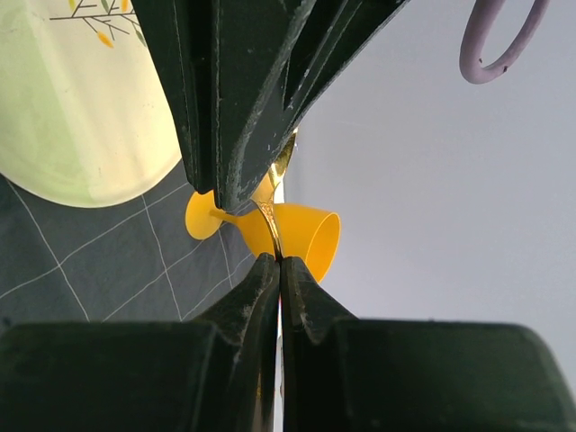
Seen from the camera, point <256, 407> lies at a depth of 6cm.
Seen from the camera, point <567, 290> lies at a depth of 49cm.
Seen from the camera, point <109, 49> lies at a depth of 28cm.
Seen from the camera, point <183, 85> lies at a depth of 9cm.
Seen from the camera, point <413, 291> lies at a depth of 63cm.
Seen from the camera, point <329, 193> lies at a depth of 62cm.
